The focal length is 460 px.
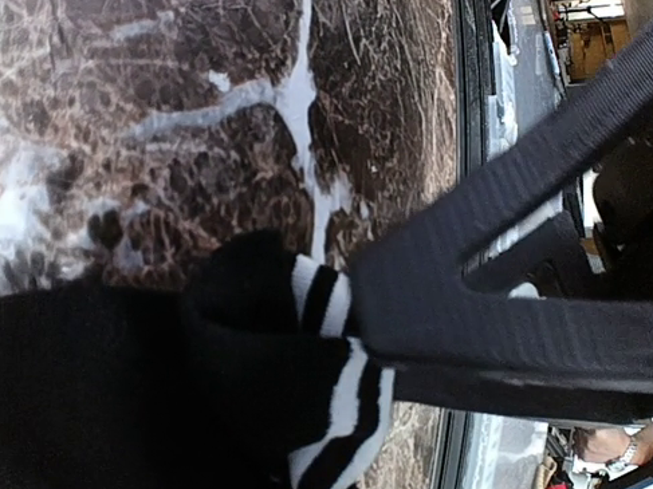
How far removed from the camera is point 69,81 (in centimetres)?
5.6

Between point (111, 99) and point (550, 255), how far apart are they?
0.102 meters

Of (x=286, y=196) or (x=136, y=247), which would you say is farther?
(x=286, y=196)

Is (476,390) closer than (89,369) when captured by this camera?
No

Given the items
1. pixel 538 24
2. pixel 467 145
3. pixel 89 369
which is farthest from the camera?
pixel 538 24

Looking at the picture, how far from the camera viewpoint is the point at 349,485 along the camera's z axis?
0.079 m

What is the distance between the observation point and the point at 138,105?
0.218 feet

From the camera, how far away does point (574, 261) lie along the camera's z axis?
10.5 centimetres

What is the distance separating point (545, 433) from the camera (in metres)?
0.536

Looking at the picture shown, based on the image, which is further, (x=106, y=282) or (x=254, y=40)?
(x=254, y=40)

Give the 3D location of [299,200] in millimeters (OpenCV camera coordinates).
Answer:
(-6, -10, 101)

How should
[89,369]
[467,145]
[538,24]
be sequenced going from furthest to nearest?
[538,24] > [467,145] > [89,369]

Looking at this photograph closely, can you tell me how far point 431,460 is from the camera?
0.179 m

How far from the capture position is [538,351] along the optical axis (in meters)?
0.054

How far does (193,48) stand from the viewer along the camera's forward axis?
7.5cm

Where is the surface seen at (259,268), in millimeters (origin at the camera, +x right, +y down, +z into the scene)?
(-10, 4, 68)

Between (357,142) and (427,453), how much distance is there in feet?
0.422

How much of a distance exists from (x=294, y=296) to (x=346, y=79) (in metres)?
0.069

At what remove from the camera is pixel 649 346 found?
49 mm

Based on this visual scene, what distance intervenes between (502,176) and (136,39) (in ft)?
0.199

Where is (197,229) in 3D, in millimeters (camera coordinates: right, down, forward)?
(-22, -3, 77)

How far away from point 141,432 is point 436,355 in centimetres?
4.7

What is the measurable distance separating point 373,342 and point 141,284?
0.119ft
